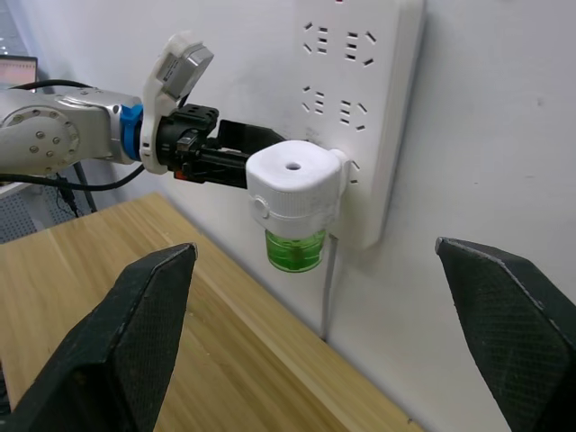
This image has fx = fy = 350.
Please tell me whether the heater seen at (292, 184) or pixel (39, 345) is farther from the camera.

pixel (39, 345)

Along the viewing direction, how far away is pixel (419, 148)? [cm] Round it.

around 22 centimetres

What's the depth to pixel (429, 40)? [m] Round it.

around 0.19 metres

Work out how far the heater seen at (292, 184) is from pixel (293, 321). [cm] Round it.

around 29 centimetres

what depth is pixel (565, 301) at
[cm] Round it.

around 7 centimetres

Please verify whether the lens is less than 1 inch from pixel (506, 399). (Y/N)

N

